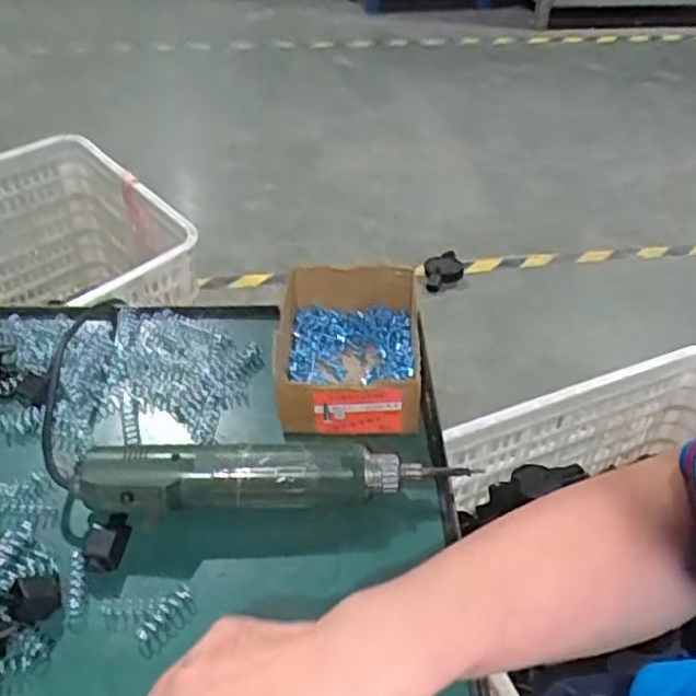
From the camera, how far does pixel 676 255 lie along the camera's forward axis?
244.6cm

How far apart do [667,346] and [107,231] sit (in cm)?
166.4

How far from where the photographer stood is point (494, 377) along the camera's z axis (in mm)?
1758

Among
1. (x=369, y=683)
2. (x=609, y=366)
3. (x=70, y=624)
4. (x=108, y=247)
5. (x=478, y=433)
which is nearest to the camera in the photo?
(x=369, y=683)

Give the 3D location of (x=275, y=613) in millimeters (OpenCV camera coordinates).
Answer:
(-43, 157, 421)

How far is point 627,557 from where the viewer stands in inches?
13.49

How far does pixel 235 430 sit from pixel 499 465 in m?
0.701

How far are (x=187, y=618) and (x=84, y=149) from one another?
45.51 inches

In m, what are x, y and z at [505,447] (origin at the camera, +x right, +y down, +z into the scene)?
(0.241, 0.152, 1.090)

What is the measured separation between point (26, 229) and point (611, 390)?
1.169 metres

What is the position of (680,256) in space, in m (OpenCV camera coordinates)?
(1.142, -0.314, 2.441)

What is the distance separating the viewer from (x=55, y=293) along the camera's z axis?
5.244ft

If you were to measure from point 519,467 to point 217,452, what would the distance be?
0.791 m

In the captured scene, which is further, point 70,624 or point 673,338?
point 673,338

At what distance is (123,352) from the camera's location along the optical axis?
57.2 cm

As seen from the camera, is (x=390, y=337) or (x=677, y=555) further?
(x=390, y=337)

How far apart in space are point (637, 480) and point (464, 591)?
113 mm

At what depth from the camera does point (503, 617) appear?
330 mm

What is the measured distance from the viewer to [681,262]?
2.404 metres

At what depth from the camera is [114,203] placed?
1.418 meters

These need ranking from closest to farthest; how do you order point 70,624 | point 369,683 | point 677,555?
point 369,683, point 677,555, point 70,624

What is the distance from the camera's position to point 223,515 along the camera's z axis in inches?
18.07
